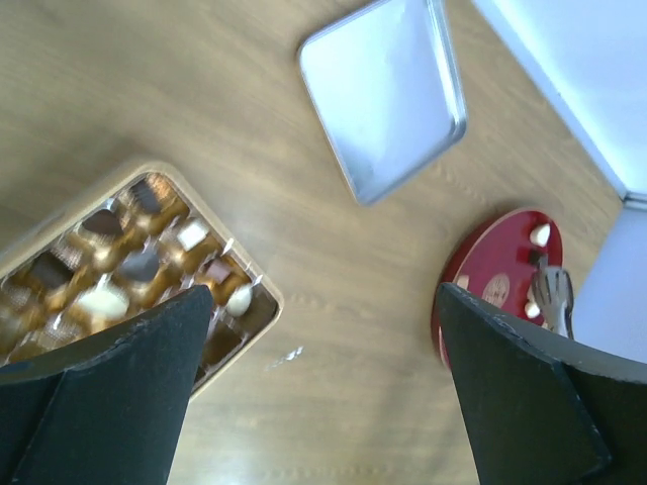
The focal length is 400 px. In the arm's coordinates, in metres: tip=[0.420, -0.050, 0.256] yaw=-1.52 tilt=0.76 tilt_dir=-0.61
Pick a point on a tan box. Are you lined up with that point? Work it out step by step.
Tan box: pixel (167, 245)
Where the gripper would land if it went straight down: (201, 205)
Error right in the image ~ -0.026 m
Error up in the image ~ -0.036 m
Image right, in the arm's axes = (cos(yaw), sin(yaw)) = (cos(-1.52), sin(-1.52)) = (0.051, -0.999)
Image up, in the arm's axes = (-sin(yaw), cos(yaw)) = (0.999, 0.051)
Move = error right * image right + error up * image up = -0.026 * (0.051, -0.999) + (-0.036) * (0.999, 0.051) = (-0.037, 0.024) m
Goal = tip + move = (0.420, -0.050) + (-0.037, 0.024) = (0.383, -0.026) m
Distance to move = sqrt((-0.037)**2 + 0.024**2) = 0.044 m
Lined up (within 0.02 m)? 0.044 >= 0.02, so no
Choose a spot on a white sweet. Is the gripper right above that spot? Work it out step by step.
White sweet: pixel (239, 302)
Where the gripper would land if it went straight down: (201, 205)
Error right in the image ~ 0.032 m
Error up in the image ~ -0.104 m
Image right, in the arm's axes = (cos(yaw), sin(yaw)) = (cos(-1.52), sin(-1.52)) = (0.051, -0.999)
Image up, in the arm's axes = (-sin(yaw), cos(yaw)) = (0.999, 0.051)
Move = error right * image right + error up * image up = 0.032 * (0.051, -0.999) + (-0.104) * (0.999, 0.051) = (-0.102, -0.037) m
Goal = tip + move = (0.420, -0.050) + (-0.102, -0.037) = (0.318, -0.087) m
Distance to move = sqrt((-0.102)**2 + (-0.037)**2) = 0.109 m
Lined up (within 0.02 m)? 0.109 >= 0.02, so no
